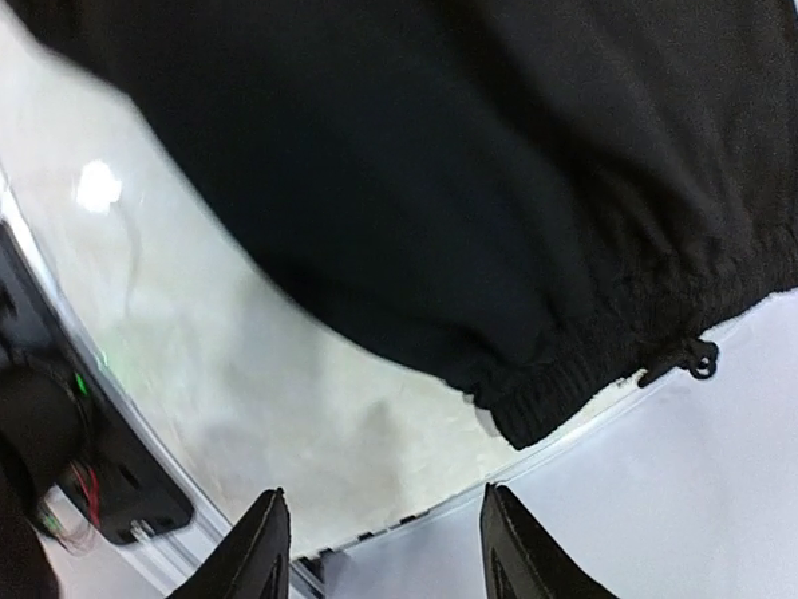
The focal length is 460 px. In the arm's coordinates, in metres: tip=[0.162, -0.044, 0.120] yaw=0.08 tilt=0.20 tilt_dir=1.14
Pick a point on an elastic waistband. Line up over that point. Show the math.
Elastic waistband: pixel (592, 359)
Going straight down, the gripper lands at: (357, 340)
Gap right in the image ≈ 0.104 m
Gap up in the image ≈ -0.012 m
Image right, in the arm's axes = (cos(yaw), sin(yaw)) = (cos(0.08), sin(0.08)) = (0.997, 0.080)
Image up, in the arm's axes = (-sin(yaw), cos(yaw)) = (-0.080, 0.997)
Move = gap right × image right + gap up × image up = 0.104 × (0.997, 0.080) + (-0.012) × (-0.080, 0.997) = (0.105, -0.004) m
Goal = tip + move = (0.162, -0.044) + (0.105, -0.004) = (0.267, -0.048) m
Length of the move = √(0.105² + (-0.004)²) = 0.105 m
Lined up to begin with (within 0.02 m)? 0.105 ≥ 0.02, so no
